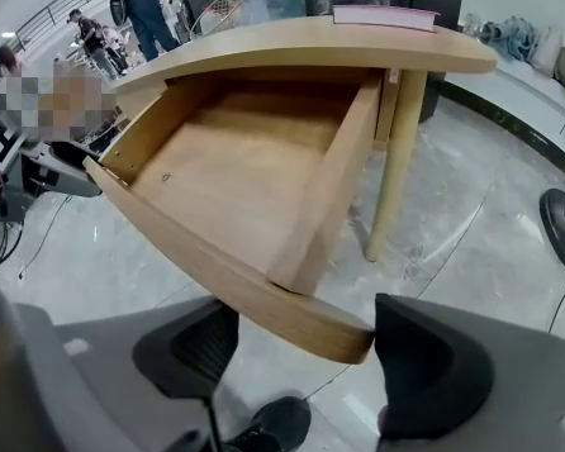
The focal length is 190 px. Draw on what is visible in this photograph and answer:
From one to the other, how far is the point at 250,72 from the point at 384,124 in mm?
283

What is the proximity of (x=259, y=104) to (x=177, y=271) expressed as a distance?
52.9 cm

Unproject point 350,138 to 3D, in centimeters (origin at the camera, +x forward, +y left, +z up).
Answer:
(12.1, -4.8, 6.2)

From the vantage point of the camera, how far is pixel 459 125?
0.64 meters

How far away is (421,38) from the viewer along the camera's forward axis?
11.2cm

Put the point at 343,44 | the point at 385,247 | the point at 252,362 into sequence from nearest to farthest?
the point at 343,44 < the point at 252,362 < the point at 385,247

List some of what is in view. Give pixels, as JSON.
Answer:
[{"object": "black shoe", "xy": [267, 428]}]

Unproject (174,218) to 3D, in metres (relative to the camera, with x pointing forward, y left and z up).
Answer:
(0.225, 0.134, 0.007)

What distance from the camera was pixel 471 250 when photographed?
0.40 meters

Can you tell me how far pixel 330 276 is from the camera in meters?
0.47

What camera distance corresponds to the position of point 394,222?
49.8 centimetres

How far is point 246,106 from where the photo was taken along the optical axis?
0.28m

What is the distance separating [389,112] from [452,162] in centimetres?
66.2

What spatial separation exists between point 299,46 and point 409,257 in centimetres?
52.0

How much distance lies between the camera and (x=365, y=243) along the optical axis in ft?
1.61

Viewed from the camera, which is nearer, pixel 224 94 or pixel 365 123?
pixel 365 123

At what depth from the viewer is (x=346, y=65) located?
11.1cm

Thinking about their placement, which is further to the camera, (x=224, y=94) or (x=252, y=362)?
(x=252, y=362)
